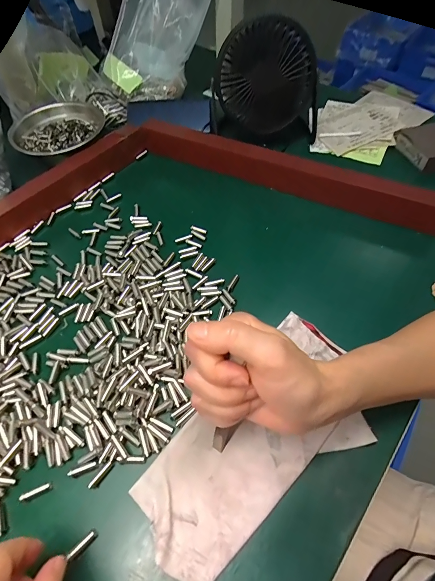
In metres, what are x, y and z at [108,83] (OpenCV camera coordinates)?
(-0.172, -0.325, 0.504)

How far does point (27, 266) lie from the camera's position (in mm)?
358

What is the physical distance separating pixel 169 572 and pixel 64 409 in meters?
0.14

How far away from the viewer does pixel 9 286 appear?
0.34 metres

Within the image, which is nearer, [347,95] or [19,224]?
[19,224]

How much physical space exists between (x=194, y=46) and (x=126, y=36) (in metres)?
0.10

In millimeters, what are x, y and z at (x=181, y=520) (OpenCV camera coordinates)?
(-25, 159, 222)

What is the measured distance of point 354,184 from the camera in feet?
1.17

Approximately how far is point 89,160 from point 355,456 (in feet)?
1.45

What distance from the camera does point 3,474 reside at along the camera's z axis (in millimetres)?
242

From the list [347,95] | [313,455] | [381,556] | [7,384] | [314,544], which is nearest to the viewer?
[314,544]

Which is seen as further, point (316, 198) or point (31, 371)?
point (316, 198)

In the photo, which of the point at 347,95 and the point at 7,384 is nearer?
the point at 7,384

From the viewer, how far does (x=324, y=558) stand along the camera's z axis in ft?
0.68

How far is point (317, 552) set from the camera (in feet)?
0.68

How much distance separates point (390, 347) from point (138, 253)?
264 mm

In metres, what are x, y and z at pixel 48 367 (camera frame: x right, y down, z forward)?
(-0.154, 0.070, 0.293)

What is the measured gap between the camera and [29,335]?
0.31 metres

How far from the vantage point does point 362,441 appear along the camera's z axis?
0.796ft

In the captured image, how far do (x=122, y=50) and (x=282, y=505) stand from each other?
0.61m

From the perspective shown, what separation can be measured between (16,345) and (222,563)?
249mm

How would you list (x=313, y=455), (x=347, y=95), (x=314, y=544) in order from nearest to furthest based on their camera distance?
1. (x=314, y=544)
2. (x=313, y=455)
3. (x=347, y=95)

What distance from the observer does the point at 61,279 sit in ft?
1.14
